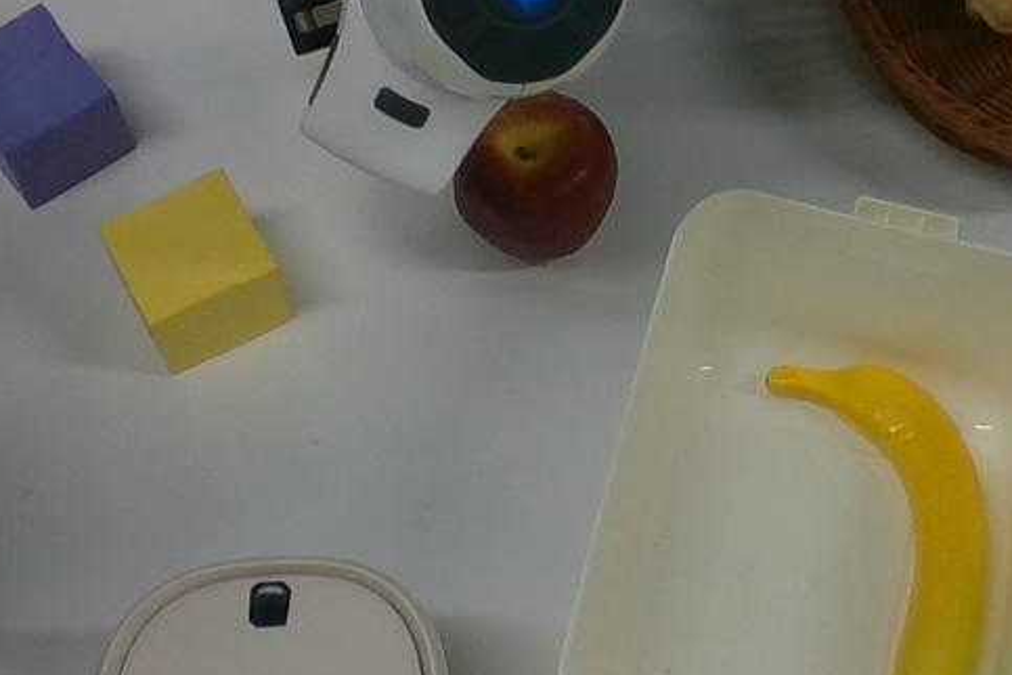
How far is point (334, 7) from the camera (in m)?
0.83
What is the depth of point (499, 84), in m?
0.62
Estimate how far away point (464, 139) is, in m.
0.74
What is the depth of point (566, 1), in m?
0.60
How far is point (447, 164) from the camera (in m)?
0.75
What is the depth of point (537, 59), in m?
0.61
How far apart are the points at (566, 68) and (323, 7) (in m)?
0.24
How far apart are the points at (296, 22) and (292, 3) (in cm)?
0.8
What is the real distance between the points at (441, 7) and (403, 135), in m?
0.15
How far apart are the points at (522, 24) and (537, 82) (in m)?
0.03
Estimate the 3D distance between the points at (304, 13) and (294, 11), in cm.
0.5
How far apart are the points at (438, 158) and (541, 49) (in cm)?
15.1
